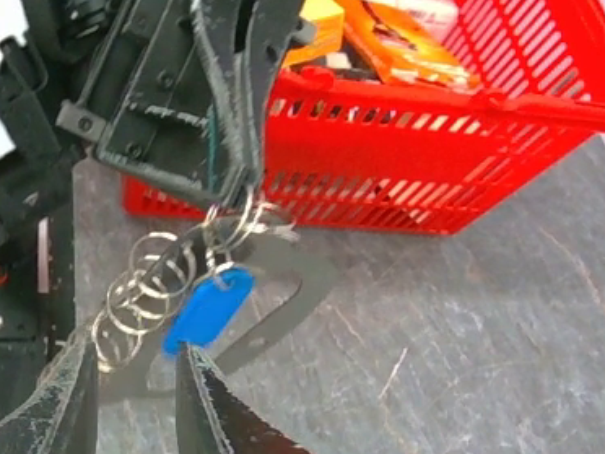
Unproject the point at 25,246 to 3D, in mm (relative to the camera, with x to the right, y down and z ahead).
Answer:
(-254, 17, 611)

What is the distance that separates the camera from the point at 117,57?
28.3 centimetres

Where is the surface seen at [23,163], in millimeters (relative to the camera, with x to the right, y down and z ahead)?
(-213, -50, 511)

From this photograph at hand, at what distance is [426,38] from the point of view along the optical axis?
78.6cm

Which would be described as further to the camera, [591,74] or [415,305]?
[415,305]

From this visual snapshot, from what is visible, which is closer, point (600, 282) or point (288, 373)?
point (288, 373)

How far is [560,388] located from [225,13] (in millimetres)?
640

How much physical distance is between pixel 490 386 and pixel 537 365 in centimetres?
6.7

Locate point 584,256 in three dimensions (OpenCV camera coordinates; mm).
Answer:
(318, 37, 904)

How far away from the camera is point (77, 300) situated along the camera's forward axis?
63.7cm

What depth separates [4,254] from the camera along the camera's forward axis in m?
0.599

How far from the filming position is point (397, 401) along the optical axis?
0.703 m

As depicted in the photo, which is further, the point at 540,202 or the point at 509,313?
the point at 540,202

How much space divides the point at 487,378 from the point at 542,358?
3.00 inches

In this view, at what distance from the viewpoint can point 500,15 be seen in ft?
2.693

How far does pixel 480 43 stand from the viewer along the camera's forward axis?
0.843 metres

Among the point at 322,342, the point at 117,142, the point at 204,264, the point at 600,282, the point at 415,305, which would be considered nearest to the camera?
the point at 204,264

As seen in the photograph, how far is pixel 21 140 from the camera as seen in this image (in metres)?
0.392

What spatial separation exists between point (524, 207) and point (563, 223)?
0.050 meters

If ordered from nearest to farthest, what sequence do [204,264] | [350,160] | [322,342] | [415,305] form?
[204,264] → [350,160] → [322,342] → [415,305]

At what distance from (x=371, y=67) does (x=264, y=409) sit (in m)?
0.342

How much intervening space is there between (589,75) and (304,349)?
353 mm

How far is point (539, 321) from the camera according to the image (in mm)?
823
